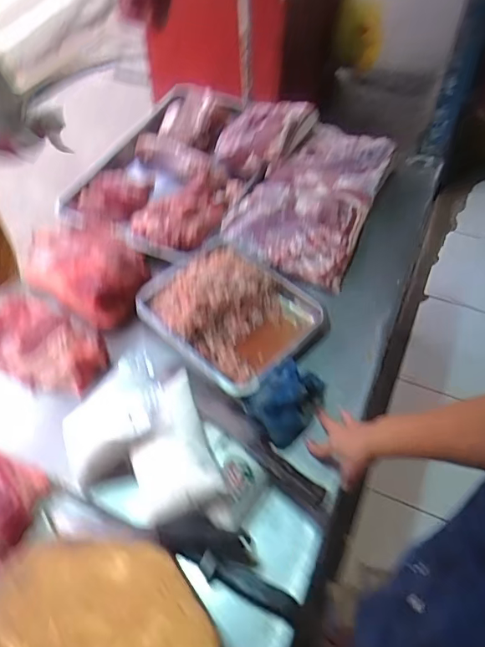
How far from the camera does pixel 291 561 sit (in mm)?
681

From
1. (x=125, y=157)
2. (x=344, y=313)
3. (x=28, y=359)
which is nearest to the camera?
(x=28, y=359)

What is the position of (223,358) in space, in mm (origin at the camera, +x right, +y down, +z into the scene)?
(-34, 63, 870)

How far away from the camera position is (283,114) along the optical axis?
121.8cm

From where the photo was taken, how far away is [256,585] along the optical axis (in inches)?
25.65

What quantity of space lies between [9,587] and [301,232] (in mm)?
791

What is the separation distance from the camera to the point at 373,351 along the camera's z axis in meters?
0.919

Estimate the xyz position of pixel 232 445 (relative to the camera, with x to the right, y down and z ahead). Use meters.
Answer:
(-0.015, 0.188, 0.740)

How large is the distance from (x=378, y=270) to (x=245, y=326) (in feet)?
1.035

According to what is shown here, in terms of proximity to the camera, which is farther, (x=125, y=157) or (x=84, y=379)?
(x=125, y=157)

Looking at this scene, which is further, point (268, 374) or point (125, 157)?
point (125, 157)

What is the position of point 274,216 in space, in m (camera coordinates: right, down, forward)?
(0.071, -0.235, 1.058)

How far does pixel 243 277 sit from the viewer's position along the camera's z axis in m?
0.934

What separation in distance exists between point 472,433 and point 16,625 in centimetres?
57.0

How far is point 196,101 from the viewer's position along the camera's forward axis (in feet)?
4.645

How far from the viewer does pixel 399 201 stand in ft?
3.782

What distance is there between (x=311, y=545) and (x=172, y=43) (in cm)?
99.9

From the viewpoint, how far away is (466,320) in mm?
1773

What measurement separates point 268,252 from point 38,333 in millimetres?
480

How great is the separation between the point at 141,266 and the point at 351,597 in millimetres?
967

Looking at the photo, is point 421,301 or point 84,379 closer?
point 84,379

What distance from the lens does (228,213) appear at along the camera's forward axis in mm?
1073

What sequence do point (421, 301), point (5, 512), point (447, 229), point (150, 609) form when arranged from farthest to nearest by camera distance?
point (447, 229)
point (421, 301)
point (5, 512)
point (150, 609)
